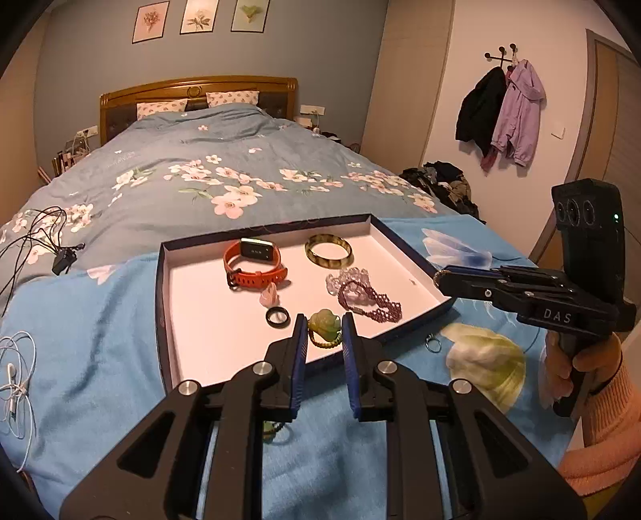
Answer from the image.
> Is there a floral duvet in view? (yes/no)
Yes
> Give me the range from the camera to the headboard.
1.492 metres
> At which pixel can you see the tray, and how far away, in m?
[164, 280], 0.220 metres
